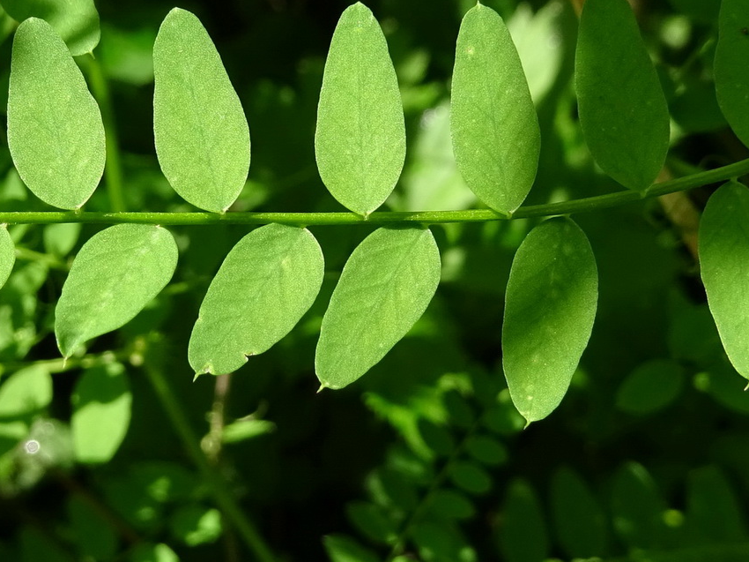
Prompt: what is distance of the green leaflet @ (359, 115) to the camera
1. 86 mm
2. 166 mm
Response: 2

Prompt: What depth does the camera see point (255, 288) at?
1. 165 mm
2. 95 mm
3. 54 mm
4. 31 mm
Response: 1

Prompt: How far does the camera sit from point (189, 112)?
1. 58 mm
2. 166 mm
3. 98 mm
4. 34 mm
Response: 2

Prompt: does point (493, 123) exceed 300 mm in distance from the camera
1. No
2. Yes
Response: 1

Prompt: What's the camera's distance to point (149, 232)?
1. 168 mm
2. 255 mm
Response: 1

